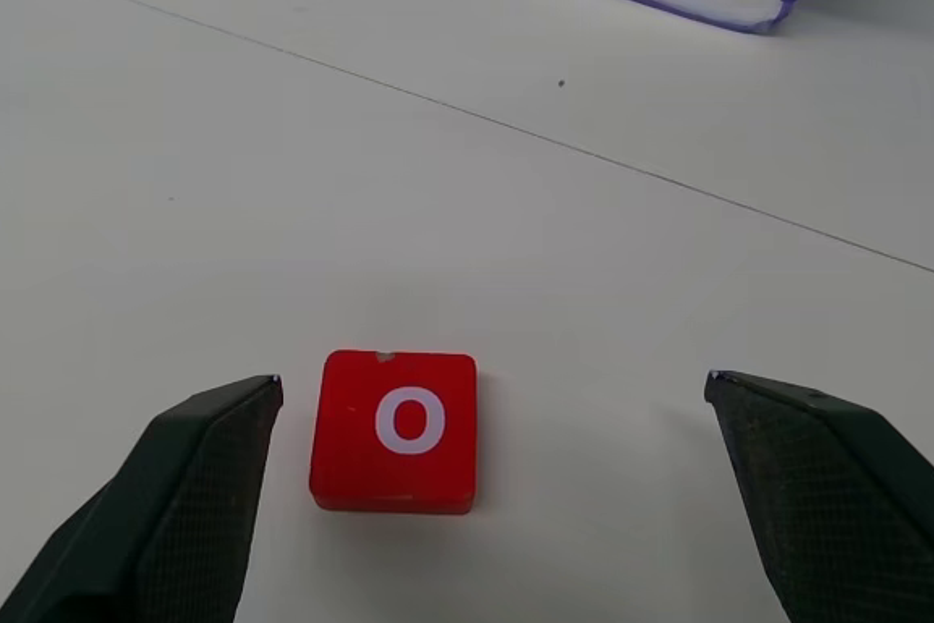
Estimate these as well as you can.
Edge to edge, how wide is the red block, in mm? Answer: Approximately 30mm
